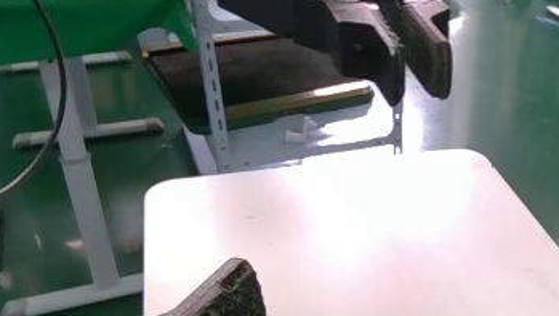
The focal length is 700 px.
Measured from the camera, is the point at (x=375, y=106) farther than the point at (x=409, y=289)? -> Yep
Does the point at (x=348, y=297) appear deeper in the image than the point at (x=279, y=206)? -> Nope
Estimate the camera's range to the point at (x=301, y=284). Tell me briefly. -> 0.931m from the camera.
How far from the camera would you say the point at (x=317, y=196) is? Tell me briefly. -> Somewhere near 1.119m.
Distance, the point at (x=375, y=106) to the point at (x=279, y=206)? Tell me briefly. -> ~0.916m
Work out how far the point at (x=221, y=210) is from the camera's viewpoint. Tell me briefly. -> Maybe 1.115m.
